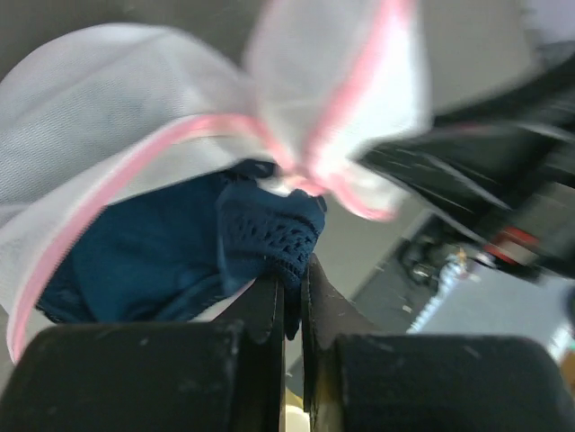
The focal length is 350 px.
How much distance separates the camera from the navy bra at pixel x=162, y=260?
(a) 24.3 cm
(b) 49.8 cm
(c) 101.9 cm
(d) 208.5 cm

(a)

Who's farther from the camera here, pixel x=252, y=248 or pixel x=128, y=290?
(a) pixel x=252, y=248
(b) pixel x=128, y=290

(b)

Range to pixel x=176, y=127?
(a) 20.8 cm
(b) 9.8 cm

(a)

